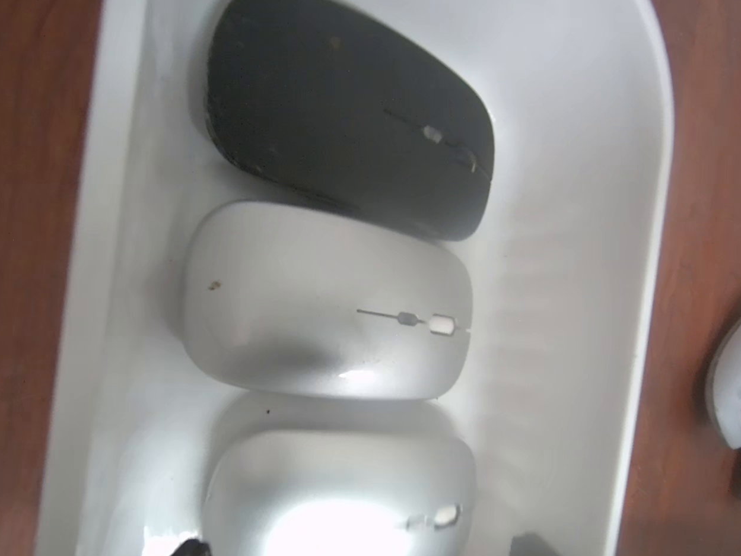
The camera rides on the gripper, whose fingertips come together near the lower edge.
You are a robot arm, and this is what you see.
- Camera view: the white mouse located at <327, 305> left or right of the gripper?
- left
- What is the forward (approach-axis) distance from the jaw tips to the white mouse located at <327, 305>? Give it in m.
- 0.049 m
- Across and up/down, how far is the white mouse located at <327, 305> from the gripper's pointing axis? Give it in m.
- left 0.011 m, up 0.037 m
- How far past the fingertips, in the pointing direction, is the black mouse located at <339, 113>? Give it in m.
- 0.074 m
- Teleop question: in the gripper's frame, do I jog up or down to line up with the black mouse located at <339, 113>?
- up
